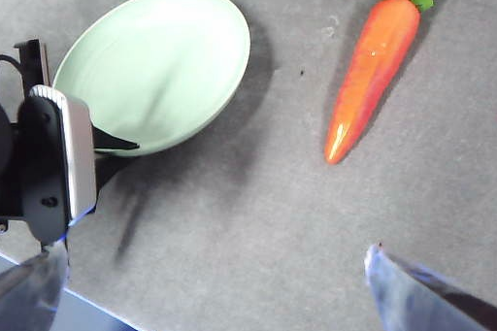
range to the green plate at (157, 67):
43 centimeters
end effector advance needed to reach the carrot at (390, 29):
24 centimeters
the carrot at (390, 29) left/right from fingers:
Right 13 centimeters
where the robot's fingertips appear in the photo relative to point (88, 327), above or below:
Above
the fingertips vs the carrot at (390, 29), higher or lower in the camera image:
Lower
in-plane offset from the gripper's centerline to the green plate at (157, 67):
Left 6 centimeters, up 1 centimeter
